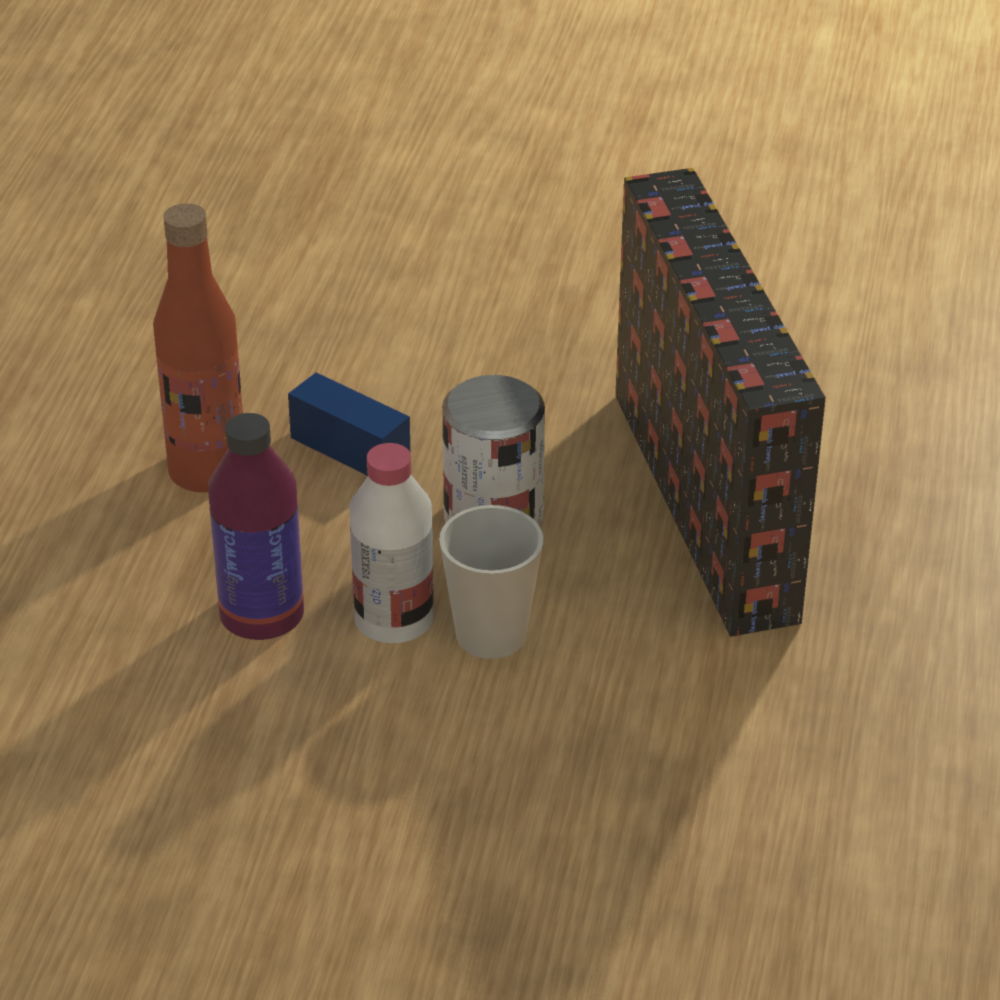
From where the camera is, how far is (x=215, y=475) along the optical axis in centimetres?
178.6

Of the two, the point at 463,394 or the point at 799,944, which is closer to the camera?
the point at 799,944

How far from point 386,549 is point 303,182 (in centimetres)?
60.2

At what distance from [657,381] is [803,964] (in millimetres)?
490

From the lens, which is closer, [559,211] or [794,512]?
[794,512]

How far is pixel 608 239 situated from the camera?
7.316 ft

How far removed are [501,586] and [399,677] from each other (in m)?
0.104

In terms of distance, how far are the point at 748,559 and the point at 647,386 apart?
20.9cm

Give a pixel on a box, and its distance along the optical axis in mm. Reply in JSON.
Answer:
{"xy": [717, 401], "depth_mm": 1787}

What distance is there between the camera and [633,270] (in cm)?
194.6

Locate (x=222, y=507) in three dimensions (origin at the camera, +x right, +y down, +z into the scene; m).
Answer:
(-0.189, 0.005, 1.778)

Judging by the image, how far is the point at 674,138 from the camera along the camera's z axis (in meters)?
2.352

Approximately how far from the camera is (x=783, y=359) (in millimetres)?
1760

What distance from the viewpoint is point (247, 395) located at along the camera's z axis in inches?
81.24

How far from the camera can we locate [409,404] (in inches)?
80.92

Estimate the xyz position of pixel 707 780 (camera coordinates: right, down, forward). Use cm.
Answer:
(13.9, 18.7, 174.6)

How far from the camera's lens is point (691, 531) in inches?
75.06

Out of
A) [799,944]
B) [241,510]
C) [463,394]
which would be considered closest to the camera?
[799,944]
